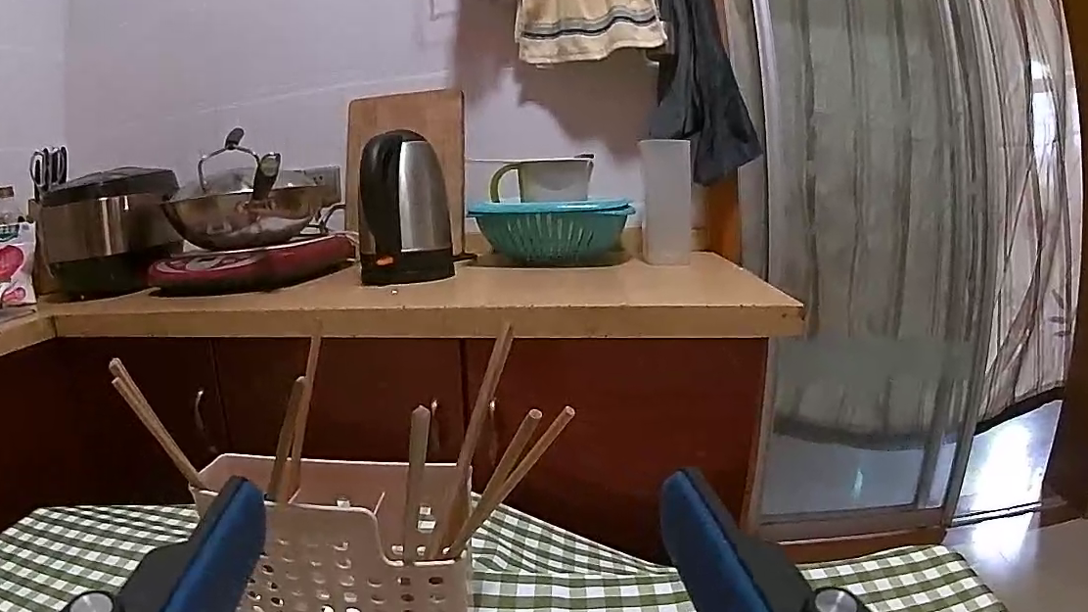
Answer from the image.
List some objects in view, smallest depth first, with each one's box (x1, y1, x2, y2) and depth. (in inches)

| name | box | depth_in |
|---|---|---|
| wooden chopstick | [431, 321, 514, 547] | 14.9 |
| electric kettle | [358, 129, 454, 285] | 34.6 |
| teal plastic basket | [469, 200, 633, 265] | 37.6 |
| rice cooker | [38, 167, 183, 297] | 38.1 |
| wooden cutting board | [343, 89, 465, 253] | 47.3 |

